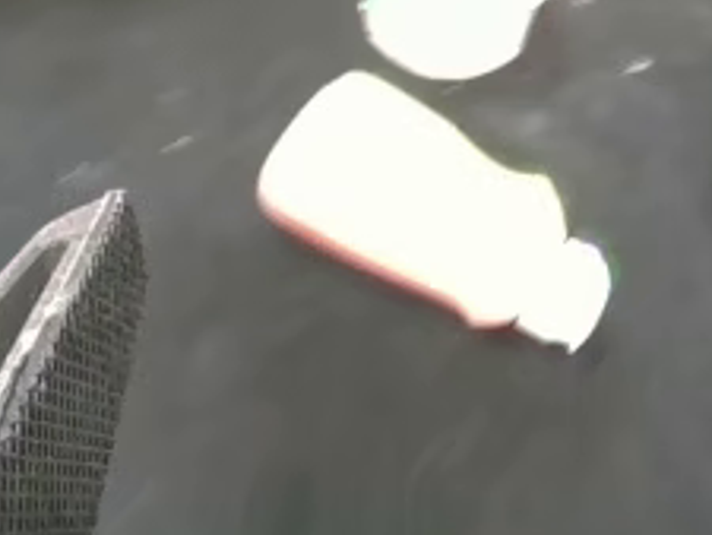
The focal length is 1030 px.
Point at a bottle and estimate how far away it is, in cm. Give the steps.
Location: (381, 185)
Edge pixels: (288, 128), (600, 310)
Size in the image = √((600 - 288)² + (310 - 128)²) = 361 px
Physical size ≈ 11.4 cm
Depth = focal length · physical size / size in the image = 1030 · 11.4 / 361 = 32.5 cm
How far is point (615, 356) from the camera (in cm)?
33.9
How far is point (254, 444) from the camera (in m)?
0.30
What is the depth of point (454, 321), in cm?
33.4
